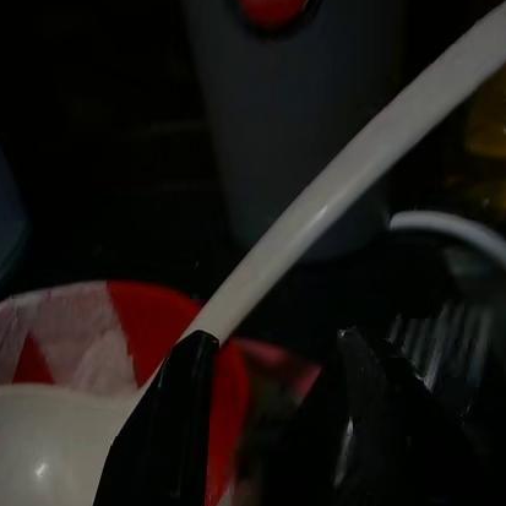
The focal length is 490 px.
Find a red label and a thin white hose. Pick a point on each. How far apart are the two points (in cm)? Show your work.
Red label: at (271, 6), depth: about 22.6 cm
Thin white hose: at (456, 227), depth: about 33.2 cm
Difference across the image: about 16.1 cm
Depth difference = 33.2 - 22.6 = 10.6 cm
Total distance = sqrt(difference across the image^2 + depth difference^2) = sqrt(16.1^2 + 10.6^2) = 19.3 cm
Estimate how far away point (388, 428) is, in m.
0.08
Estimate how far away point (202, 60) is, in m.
0.27
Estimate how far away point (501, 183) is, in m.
0.35
